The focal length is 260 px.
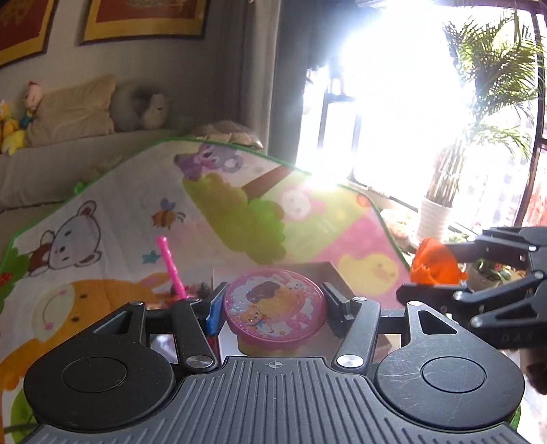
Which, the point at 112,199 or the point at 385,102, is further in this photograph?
the point at 385,102

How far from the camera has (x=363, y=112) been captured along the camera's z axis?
2464mm

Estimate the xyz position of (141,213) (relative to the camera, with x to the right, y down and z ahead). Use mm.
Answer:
(-314, -28, 549)

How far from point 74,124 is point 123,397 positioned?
1268mm

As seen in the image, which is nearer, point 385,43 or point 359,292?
point 359,292

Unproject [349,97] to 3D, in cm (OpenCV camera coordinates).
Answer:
(82.0, -138.8, 244.9)

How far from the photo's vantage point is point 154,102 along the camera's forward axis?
1.04 m

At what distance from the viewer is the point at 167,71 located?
1069mm

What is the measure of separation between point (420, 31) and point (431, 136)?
934 mm

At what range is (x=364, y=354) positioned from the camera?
0.210 feet

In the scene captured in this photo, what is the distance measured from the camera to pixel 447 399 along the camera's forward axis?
0.129ft

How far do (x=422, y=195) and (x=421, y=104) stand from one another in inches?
30.33

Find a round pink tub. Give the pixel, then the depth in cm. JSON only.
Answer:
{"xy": [273, 309], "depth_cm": 12.1}

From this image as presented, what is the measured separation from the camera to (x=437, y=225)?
159.8 cm

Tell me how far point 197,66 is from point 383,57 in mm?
1490

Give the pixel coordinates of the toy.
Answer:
(434, 264)

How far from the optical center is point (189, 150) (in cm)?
61.6

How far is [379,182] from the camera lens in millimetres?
2500

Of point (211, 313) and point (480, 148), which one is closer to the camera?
point (211, 313)
